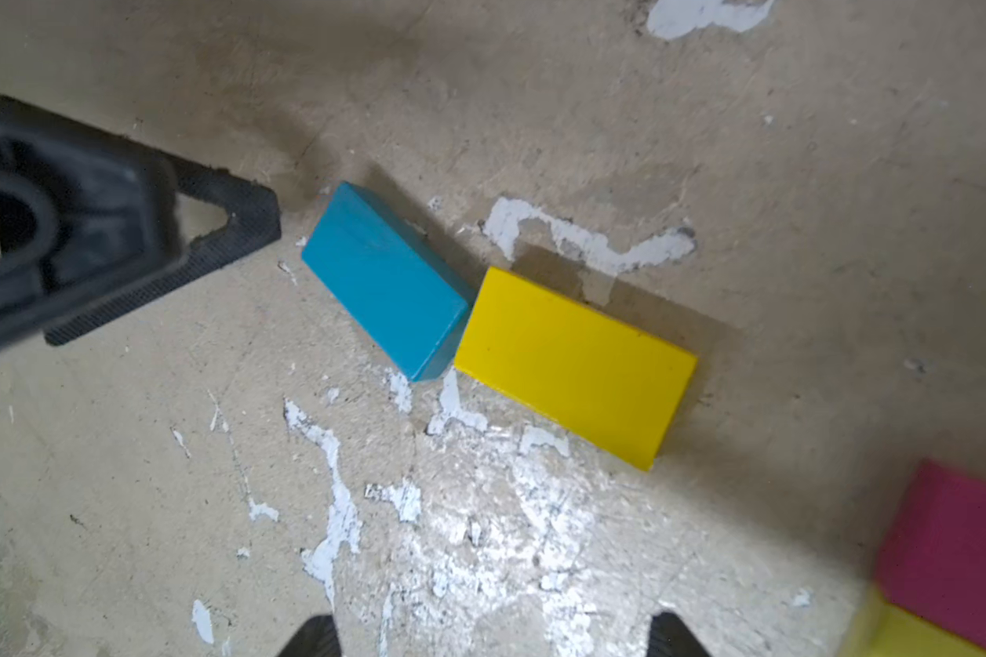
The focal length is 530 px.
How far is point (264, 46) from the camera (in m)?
0.203
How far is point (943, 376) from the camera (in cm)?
12.0
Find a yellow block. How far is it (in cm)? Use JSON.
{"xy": [581, 367], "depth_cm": 13.9}
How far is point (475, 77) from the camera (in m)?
0.167
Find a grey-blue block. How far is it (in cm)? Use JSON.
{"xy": [367, 255], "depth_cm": 16.7}
